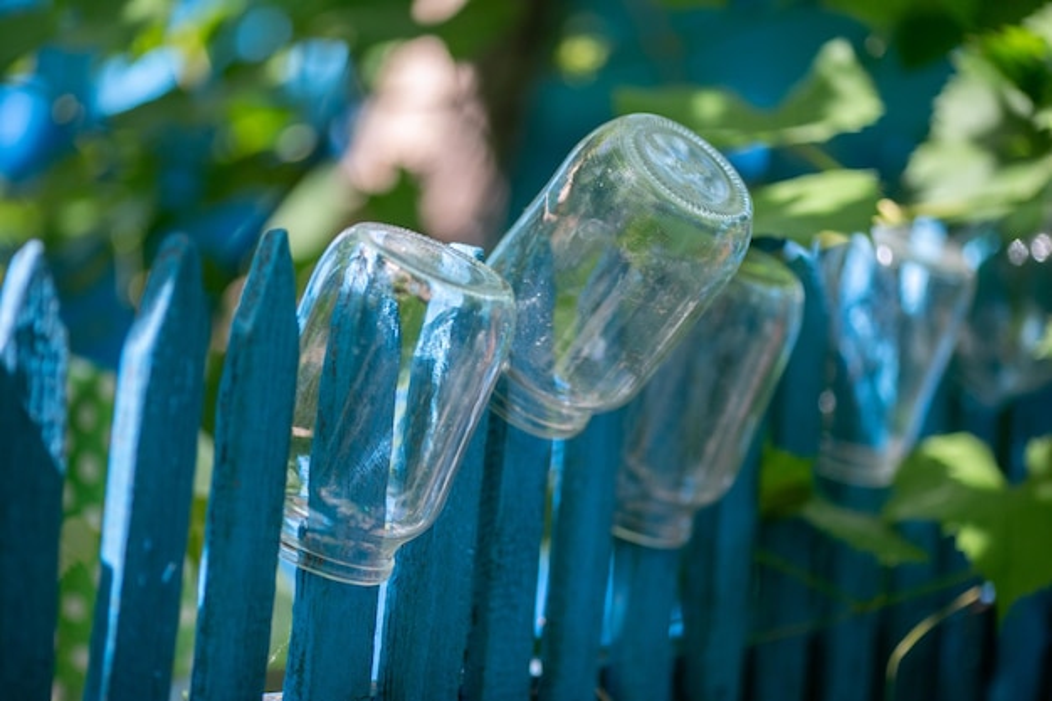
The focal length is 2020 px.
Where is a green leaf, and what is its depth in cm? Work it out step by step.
Pixel: (778, 126)
Opposite edges: (617, 110), (879, 100)
Apparent span = sqrt((879 - 617)^2 + (110 - 100)^2) = 262 px
Real span: about 15.0 cm
Distance from the camera = focal length * real span / apparent span = 2020 * 15.0 / 262 = 115.6 cm
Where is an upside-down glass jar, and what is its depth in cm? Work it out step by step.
Pixel: (385, 395)
Opposite edges: (335, 577), (426, 237)
Apparent span = sqrt((426 - 335)^2 + (577 - 237)^2) = 352 px
Real span: about 14.9 cm
Distance from the camera = focal length * real span / apparent span = 2020 * 14.9 / 352 = 85.5 cm
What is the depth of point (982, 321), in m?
1.345
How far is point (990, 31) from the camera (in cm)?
121.3
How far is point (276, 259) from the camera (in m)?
0.851
